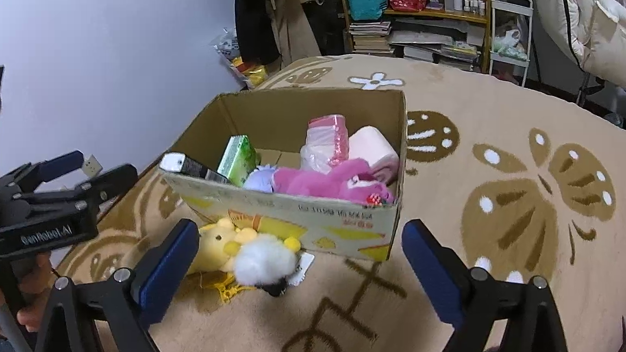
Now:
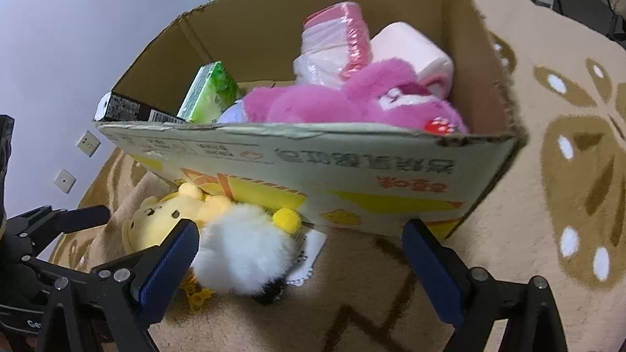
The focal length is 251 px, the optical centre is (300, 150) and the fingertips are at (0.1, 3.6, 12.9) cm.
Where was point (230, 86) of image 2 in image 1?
[252, 154]
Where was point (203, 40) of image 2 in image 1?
[233, 115]
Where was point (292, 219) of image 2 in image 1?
[296, 243]
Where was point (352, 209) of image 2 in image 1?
[330, 236]
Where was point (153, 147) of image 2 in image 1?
[216, 195]
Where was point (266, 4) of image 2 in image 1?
[284, 102]
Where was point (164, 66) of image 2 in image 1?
[206, 133]
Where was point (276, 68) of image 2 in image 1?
[283, 142]
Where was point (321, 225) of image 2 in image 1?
[311, 249]
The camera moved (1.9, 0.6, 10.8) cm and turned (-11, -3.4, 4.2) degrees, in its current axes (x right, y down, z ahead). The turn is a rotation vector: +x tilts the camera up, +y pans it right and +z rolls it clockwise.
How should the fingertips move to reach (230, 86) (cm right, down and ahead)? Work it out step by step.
Same point in image 1: (252, 154)
Lens distortion: too large to triangulate
Depth by eye ≈ 22.4 cm
Right of the camera ≈ -6.6 cm
Down from the camera ≈ -6.0 cm
From the fingertips = (right, down, depth) - fingertips = (-6.6, -6.0, 22.4) - (0.1, 3.6, 12.9) = (-6.7, -9.6, 9.5) cm
Between the fingers? no
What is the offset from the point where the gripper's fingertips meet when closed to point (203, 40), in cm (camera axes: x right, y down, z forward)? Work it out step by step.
Same point in image 1: (233, 115)
Lens distortion: too large to triangulate
Depth by eye ≈ 23.0 cm
Right of the camera ≈ -10.1 cm
Down from the camera ≈ -11.5 cm
From the fingertips = (right, down, depth) - fingertips = (-10.1, -11.5, 23.0) - (0.1, 3.6, 12.9) = (-10.2, -15.1, 10.1) cm
Between the fingers? no
